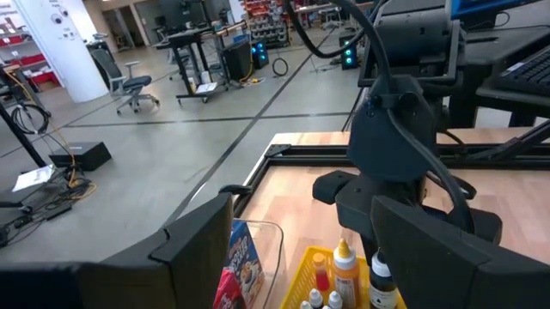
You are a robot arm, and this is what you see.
Figure out whether the spot at 287,47 or the spot at 221,166 is nearer the camera.
The spot at 221,166.
So how far away from us is the spot at 156,95 in this picture? No need to be exact. Spell it out.
Four hundred eighty-nine centimetres.
How far off is the spot at 113,99 from whoever took this picture? No need to be exact. Spell it out.
Five hundred twenty centimetres.
Is the spot at 416,122 located more distant from the camera compared to the spot at 230,57? (Y/N)
N.
Is distance camera to the spot at 119,184 smaller than 200 centimetres? (Y/N)
N.
how far apart the spot at 230,57 and the spot at 221,166
No need to be exact. Spell it out.
Two hundred forty-six centimetres.
